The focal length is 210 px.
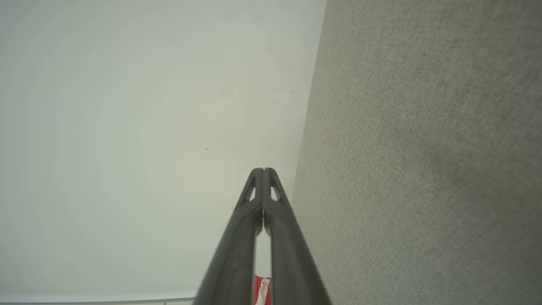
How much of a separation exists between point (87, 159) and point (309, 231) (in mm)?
665

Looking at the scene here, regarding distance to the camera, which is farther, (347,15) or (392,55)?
(347,15)

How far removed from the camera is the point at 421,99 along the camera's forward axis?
13.5 centimetres

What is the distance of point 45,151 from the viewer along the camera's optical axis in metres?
0.574

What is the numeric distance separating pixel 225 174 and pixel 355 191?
1.702ft

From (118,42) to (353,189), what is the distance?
0.563m

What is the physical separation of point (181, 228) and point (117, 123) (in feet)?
1.445

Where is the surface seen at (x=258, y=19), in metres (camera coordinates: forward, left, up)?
(0.456, 0.024, 0.290)

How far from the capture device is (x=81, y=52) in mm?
454

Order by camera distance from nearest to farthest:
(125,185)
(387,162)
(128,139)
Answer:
(387,162), (128,139), (125,185)

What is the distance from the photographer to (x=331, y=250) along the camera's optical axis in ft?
0.839

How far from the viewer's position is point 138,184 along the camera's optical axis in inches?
26.07

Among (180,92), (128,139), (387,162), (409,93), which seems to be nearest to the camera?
(409,93)

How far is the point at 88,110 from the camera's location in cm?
52.8

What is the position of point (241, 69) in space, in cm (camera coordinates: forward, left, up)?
(50.9, 6.9, 20.0)

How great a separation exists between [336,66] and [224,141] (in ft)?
1.382

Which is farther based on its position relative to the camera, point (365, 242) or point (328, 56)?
point (328, 56)

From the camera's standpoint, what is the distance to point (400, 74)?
0.152 metres

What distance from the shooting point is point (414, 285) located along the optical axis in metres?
0.141

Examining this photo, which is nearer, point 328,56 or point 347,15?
point 347,15

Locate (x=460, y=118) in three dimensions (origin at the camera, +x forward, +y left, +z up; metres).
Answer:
(0.111, -0.105, 0.018)

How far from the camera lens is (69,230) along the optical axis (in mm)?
743
